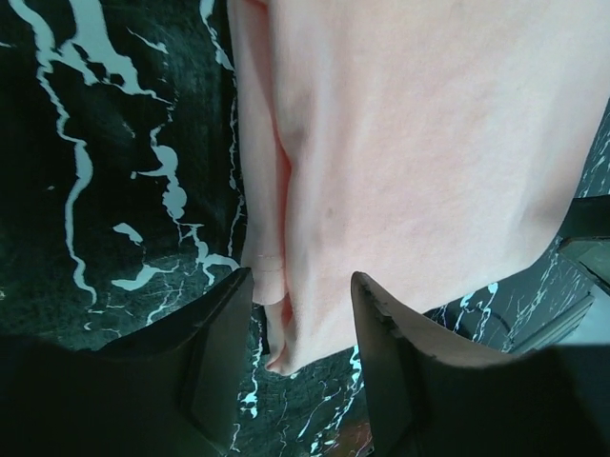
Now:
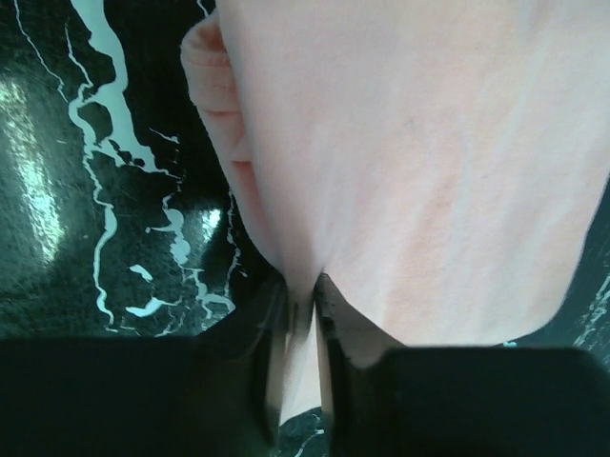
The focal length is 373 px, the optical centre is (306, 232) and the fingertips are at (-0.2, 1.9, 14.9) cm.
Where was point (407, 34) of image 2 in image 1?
out of view
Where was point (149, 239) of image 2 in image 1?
[135, 188]
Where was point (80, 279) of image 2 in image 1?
[49, 248]
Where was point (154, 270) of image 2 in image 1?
[145, 229]
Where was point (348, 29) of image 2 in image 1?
out of view
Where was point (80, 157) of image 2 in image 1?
[33, 69]
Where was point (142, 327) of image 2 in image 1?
[133, 303]
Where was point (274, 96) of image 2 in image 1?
out of view
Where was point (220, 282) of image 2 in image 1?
[223, 239]
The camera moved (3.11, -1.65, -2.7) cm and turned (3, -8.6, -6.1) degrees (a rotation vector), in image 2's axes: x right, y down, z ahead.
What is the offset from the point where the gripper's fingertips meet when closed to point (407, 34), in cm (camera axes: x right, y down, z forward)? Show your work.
In image 1: out of view, so can't triangulate
Estimated depth ≈ 14.4 cm
Right of the camera = (x - centre x) × depth / focal length = (407 - 306) × 14.4 / 373 = 3.9 cm
Down from the camera = (y - centre y) × depth / focal length = (34 - 232) × 14.4 / 373 = -7.6 cm
From the fingertips = (right, down, depth) - fingertips = (3.9, -7.6, 14.4) - (-0.2, 1.9, 14.9) = (4.1, -9.5, -0.5) cm
Between the fingers? no
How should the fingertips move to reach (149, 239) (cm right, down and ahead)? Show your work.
In image 1: (135, 188)
Lens distortion: small
Corrected for the turn = (135, 188) rotated by (-3, 8.6, 6.1) degrees = (204, 196)
Parallax in x = 204 - 149 = 55 px
Pixels from centre = 204 - 306 = -102 px
Depth = (focal length × move right - pixels from centre × move ahead) / parallax = (373 × 3.11 - (-102) × (-2.7)) / 55 = (1160.03 - 275.4) / 55 = 884.63 / 55 = 16.1 cm
Right of the camera = (x - centre x) × depth / focal length = (149 - 306) × 16.1 / 373 = -6.8 cm
Down from the camera = (y - centre y) × depth / focal length = (239 - 232) × 16.1 / 373 = 0.3 cm
From the fingertips = (right, down, depth) - fingertips = (-6.8, 0.3, 16.1) - (-0.2, 1.9, 14.9) = (-6.6, -1.6, 1.2) cm
Between the fingers? no
